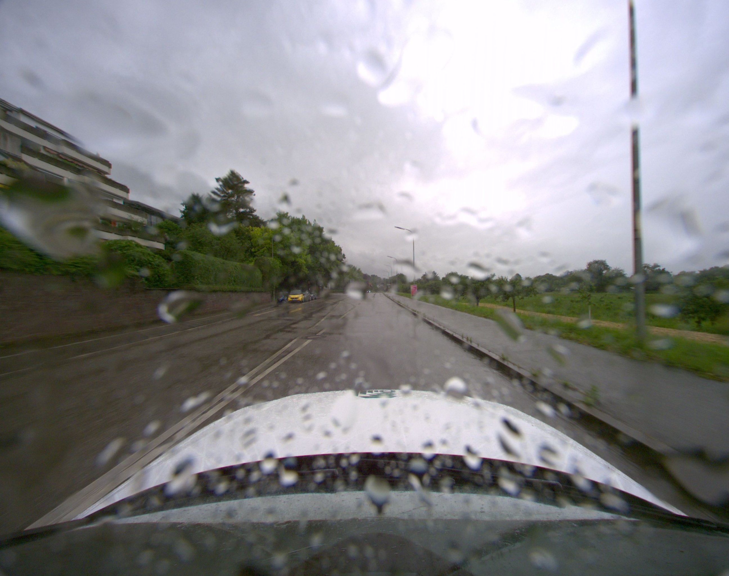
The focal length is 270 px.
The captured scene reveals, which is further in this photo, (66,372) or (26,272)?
(26,272)

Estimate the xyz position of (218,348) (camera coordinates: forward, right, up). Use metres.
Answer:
(7.15, -3.95, -1.60)

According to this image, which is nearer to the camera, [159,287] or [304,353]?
[304,353]

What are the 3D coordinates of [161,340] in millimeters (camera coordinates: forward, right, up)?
(8368, -6389, -1628)

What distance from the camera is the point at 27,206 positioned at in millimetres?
17911

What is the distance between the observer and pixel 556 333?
718cm

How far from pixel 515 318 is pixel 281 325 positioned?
9.05m

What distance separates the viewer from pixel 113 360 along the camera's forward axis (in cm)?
609

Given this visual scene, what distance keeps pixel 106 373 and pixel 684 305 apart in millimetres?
23496

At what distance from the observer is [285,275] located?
4651cm

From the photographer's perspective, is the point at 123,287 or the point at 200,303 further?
the point at 200,303

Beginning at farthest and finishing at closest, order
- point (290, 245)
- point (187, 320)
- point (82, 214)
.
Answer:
1. point (290, 245)
2. point (82, 214)
3. point (187, 320)

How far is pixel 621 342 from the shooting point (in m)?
5.34

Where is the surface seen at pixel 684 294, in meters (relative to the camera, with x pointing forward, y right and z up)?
(13.12, 15.13, -0.38)

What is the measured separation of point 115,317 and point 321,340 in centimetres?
868

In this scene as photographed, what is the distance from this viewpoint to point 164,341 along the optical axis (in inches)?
329

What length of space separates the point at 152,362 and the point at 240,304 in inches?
720

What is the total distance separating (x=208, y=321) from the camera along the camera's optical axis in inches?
493

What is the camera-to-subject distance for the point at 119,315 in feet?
34.6

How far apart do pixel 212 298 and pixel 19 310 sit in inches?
392

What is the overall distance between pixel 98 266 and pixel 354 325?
9.23 metres

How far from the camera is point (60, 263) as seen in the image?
842 centimetres

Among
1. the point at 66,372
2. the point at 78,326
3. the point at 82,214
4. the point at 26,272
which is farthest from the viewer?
the point at 82,214
